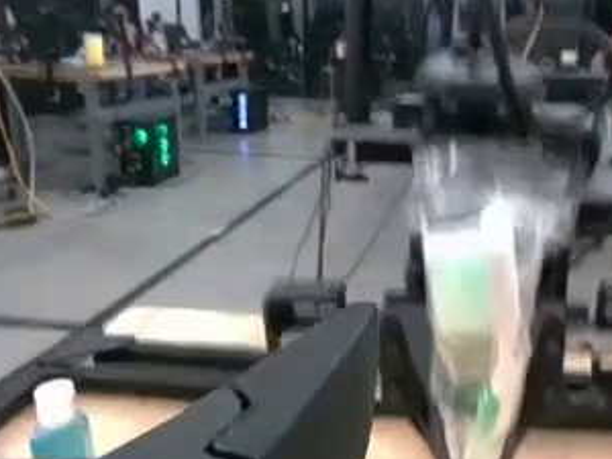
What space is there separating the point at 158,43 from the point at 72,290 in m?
3.224

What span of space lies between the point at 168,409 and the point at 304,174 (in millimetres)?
4996

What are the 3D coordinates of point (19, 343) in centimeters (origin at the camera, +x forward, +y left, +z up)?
(283.6, 107.1, -43.6)

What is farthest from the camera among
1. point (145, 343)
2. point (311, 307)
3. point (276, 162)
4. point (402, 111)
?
point (276, 162)

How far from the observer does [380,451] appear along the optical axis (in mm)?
528

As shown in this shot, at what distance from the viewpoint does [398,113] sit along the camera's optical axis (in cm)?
123.1

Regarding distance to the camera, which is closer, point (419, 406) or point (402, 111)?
point (419, 406)

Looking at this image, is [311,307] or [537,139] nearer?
[311,307]

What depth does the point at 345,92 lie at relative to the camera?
1.264m

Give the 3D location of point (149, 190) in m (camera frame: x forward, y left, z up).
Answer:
(5.147, 1.095, 0.287)

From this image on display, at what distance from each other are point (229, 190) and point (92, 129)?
1023mm

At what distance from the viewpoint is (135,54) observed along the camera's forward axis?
18.573 feet

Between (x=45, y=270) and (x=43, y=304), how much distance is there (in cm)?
47.0

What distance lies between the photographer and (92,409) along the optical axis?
0.616 metres

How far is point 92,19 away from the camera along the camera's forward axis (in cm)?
550.8

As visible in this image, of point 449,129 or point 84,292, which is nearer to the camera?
point 449,129

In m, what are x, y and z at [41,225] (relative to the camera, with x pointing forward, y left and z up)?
(4.348, 1.530, 0.030)

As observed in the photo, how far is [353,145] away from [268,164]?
15.326ft

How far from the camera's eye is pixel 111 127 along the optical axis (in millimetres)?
5266

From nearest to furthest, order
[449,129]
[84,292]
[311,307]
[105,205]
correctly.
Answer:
[311,307] → [449,129] → [84,292] → [105,205]

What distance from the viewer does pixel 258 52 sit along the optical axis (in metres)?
6.396

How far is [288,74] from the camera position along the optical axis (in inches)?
252.09

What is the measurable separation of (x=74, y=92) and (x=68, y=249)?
6.785ft
